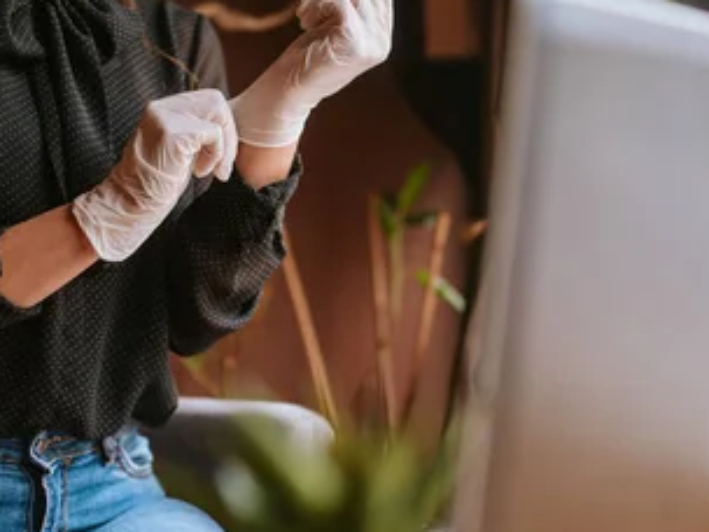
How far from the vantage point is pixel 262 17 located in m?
3.08

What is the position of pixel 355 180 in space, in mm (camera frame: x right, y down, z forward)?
(2, -185, 3050)

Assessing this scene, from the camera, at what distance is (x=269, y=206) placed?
1305mm

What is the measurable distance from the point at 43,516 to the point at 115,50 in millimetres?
492

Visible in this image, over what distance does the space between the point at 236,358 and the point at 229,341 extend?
49mm

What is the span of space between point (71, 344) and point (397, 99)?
1810 mm

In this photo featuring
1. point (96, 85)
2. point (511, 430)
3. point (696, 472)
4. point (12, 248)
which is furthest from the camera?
point (96, 85)

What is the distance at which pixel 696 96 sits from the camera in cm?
64

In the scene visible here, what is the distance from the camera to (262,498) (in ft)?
1.75

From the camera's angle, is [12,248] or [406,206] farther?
[406,206]

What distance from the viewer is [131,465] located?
1.31m

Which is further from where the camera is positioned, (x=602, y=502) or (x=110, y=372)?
(x=110, y=372)

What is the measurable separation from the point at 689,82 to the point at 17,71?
0.88 meters

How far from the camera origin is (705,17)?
655 millimetres

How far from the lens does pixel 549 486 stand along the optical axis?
589mm

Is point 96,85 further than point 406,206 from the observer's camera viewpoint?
No

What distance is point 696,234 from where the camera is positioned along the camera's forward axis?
25.3 inches

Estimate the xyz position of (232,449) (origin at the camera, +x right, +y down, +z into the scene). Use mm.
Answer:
(-47, 70, 537)

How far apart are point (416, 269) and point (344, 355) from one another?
0.83 feet

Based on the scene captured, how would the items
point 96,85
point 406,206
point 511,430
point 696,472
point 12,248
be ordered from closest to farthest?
point 511,430 → point 696,472 → point 12,248 → point 96,85 → point 406,206

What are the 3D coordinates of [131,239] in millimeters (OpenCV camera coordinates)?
(-190, -23, 1194)

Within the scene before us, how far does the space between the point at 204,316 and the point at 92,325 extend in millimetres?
115

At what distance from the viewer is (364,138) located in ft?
9.95
